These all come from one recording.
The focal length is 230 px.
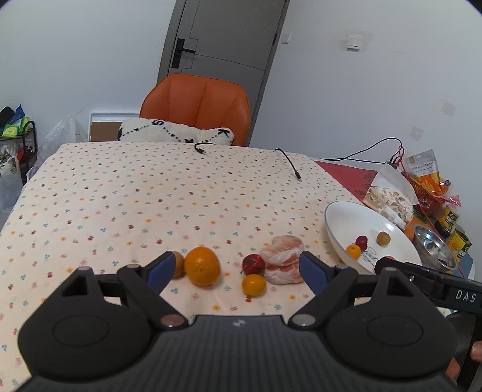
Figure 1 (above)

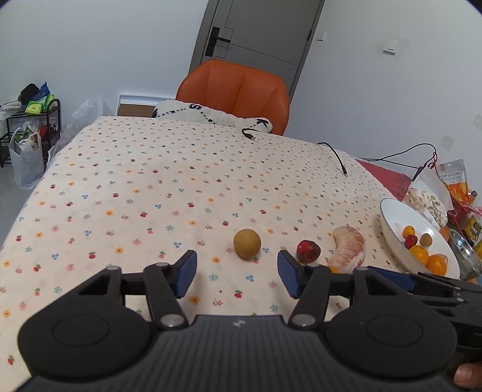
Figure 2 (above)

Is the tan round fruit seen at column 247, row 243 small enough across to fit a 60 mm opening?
Yep.
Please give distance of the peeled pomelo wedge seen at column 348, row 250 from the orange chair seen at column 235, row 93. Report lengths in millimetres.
862 mm.
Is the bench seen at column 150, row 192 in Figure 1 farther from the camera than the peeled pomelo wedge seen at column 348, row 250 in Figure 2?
Yep.
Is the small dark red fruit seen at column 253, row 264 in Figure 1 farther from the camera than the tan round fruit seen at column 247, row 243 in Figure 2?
Yep.
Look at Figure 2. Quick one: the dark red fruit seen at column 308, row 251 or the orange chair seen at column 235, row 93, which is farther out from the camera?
The orange chair.
